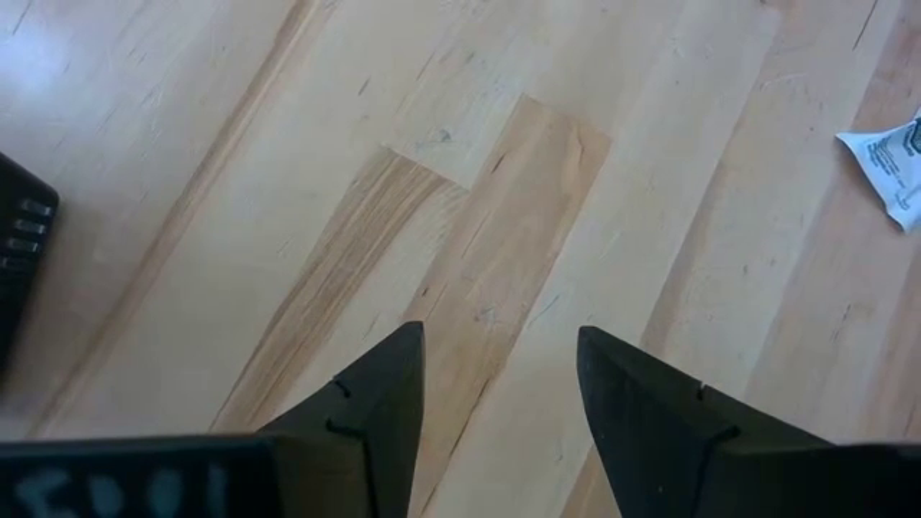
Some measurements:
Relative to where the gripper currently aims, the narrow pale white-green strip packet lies 16.8cm to the right and 3.3cm up.
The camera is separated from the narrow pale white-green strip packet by 19.4cm.
